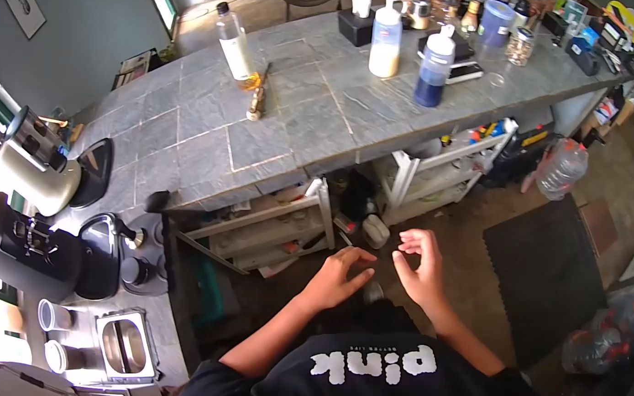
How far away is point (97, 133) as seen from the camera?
0.77 m

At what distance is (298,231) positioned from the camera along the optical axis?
1172 mm

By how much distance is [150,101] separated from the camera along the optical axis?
2.602ft

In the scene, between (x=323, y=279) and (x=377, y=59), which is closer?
(x=323, y=279)

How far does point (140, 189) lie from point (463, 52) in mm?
995

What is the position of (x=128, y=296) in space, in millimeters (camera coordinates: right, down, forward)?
(-448, 244, 529)

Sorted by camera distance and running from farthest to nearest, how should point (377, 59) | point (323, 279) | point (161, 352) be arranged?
point (377, 59)
point (161, 352)
point (323, 279)

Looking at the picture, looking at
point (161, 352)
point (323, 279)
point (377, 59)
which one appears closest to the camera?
point (323, 279)

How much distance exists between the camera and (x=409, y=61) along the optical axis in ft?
2.52

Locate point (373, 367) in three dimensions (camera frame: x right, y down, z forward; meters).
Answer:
(0.058, 0.179, 0.251)

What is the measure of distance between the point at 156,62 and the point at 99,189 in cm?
109.7

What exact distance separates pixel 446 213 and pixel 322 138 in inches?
45.06

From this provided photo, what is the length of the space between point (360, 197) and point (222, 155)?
83.9cm

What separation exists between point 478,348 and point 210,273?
40.56 inches

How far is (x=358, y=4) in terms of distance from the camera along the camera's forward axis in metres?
0.73

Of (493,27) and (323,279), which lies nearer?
(323,279)

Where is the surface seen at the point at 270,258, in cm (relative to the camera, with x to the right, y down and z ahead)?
(-23.0, 30.0, 135.9)

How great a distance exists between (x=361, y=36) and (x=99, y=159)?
115.1 centimetres

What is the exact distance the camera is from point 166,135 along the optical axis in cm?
70.7

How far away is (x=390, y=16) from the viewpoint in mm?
555

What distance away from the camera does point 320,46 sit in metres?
0.80

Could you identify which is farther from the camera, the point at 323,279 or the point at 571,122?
the point at 571,122

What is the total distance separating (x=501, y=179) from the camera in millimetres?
1227
